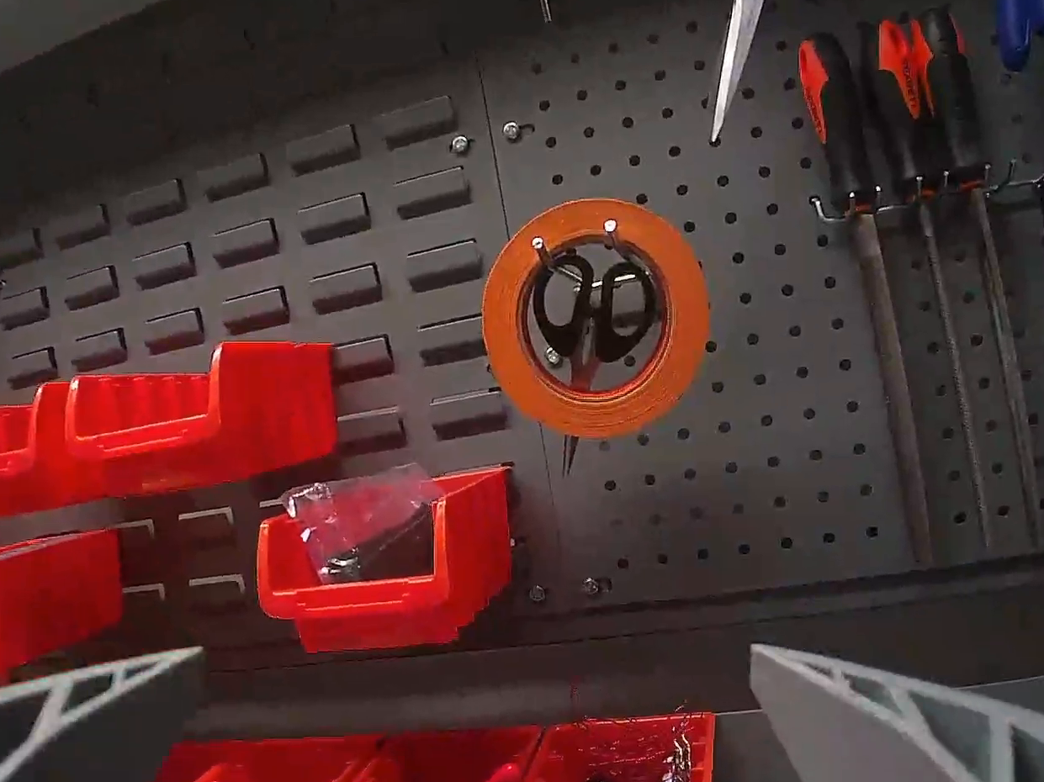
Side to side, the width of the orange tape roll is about 0.111 m.
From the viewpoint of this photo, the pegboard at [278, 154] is 0.579 m away.
